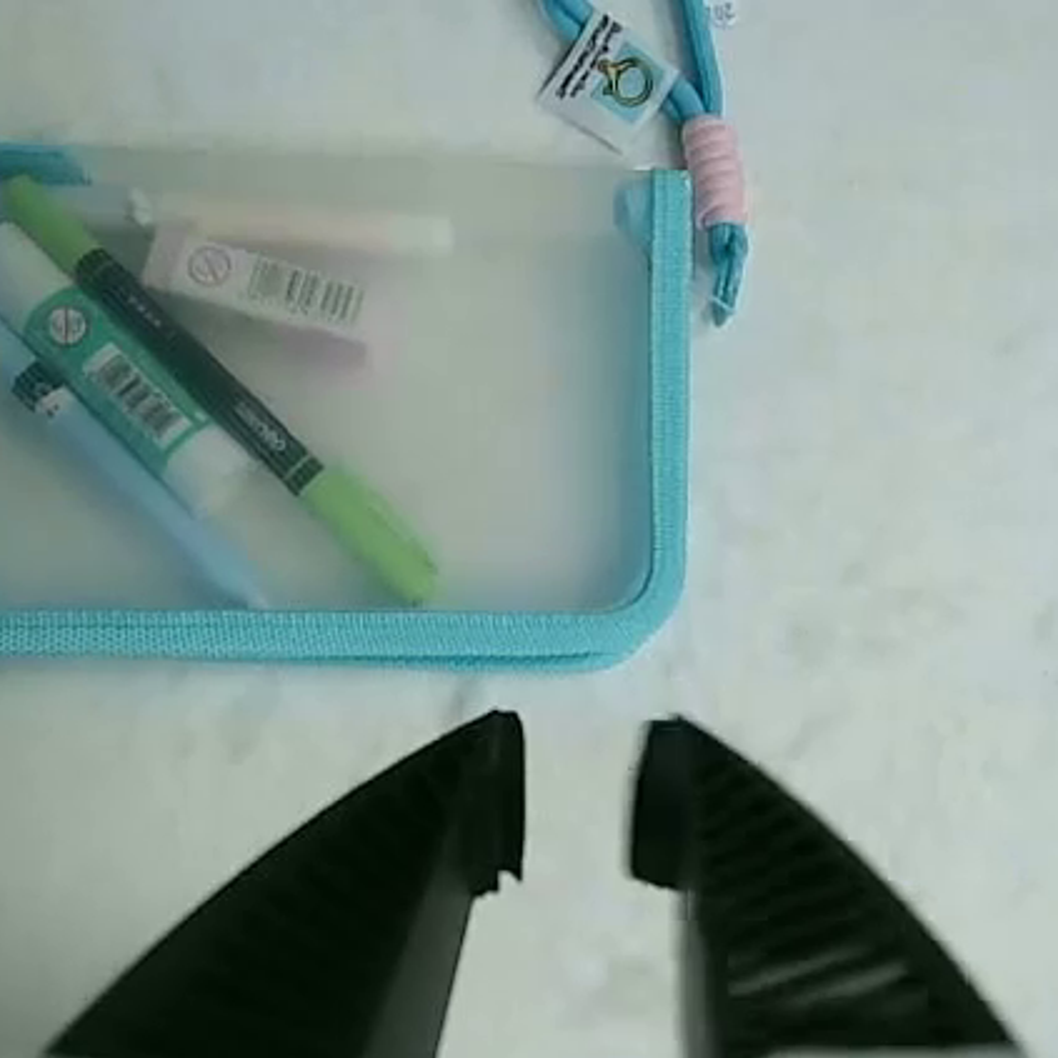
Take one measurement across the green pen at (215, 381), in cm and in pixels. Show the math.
Physical size ≈ 15.1 cm
Edges: (7, 182), (434, 590)
Size in the image = √((434 − 7)² + (590 − 182)²) = 591 px
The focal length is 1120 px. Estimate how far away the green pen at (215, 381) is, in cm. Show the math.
Depth = focal length × physical size ÷ size in the image = 1120 × 15.1 ÷ 591 = 28.6 cm
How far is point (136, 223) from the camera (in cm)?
29.6
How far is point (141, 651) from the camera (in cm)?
27.5
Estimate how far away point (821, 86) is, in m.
0.333
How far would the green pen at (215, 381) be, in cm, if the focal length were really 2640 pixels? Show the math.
Depth = focal length × physical size ÷ size in the image = 2640 × 15.1 ÷ 591 = 67.5 cm
